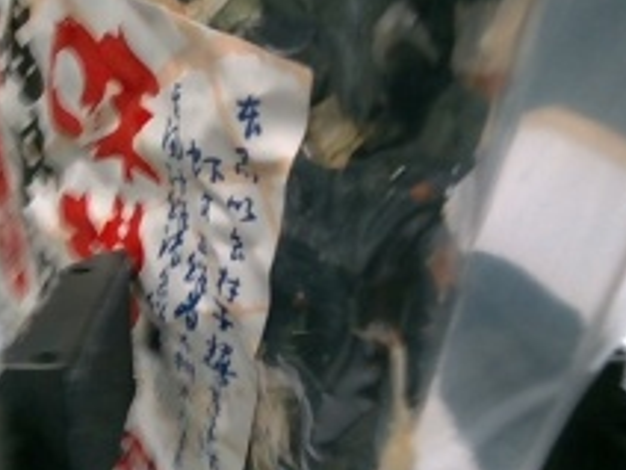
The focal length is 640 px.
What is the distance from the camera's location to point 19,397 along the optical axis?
0.241 ft

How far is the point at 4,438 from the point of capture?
6.7 cm

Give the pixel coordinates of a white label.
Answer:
(116,193)

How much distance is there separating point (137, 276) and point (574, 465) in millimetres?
69

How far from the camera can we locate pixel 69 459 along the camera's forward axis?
76 millimetres

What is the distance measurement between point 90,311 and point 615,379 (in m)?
0.068

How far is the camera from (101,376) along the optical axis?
0.085 meters

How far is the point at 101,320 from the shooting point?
8.7 centimetres

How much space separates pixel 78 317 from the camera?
0.086 meters

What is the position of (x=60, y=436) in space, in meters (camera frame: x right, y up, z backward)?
(-0.031, -0.025, -0.074)

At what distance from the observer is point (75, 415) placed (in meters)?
0.076

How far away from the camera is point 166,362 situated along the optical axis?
10.6cm

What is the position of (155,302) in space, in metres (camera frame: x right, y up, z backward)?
(-0.026, -0.011, -0.103)
